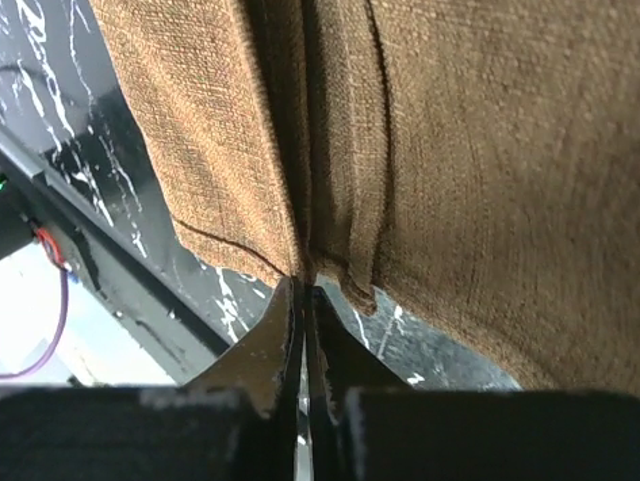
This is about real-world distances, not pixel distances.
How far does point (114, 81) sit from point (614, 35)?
185 mm

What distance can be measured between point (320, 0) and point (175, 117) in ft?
0.21

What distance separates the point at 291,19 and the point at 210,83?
2.9 centimetres

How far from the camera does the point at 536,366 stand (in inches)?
4.66

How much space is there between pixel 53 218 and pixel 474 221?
1.191 ft

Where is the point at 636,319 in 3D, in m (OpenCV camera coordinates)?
(0.057, 0.014, 0.097)

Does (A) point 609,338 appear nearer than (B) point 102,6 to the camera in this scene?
Yes

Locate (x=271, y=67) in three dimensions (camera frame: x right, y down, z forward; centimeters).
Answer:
(-1.1, -4.0, 12.0)

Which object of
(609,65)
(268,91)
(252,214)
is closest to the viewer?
(609,65)

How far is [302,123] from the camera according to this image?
0.408 feet

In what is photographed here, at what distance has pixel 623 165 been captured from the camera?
0.275 feet

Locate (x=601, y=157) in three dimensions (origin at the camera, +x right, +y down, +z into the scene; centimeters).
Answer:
(4.5, -1.3, 8.5)

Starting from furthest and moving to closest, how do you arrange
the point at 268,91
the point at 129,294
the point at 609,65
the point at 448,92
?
the point at 129,294, the point at 268,91, the point at 448,92, the point at 609,65

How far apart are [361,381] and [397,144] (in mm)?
53

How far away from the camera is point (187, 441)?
0.03 m

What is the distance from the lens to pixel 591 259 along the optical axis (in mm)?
96

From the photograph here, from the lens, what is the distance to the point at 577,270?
100 mm

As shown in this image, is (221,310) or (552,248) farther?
(221,310)

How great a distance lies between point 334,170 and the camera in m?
0.13

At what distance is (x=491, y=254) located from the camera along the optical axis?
0.11 m

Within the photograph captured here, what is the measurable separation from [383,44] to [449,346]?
3.40 inches

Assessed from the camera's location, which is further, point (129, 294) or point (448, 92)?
point (129, 294)

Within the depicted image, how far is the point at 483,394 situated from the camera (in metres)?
0.03
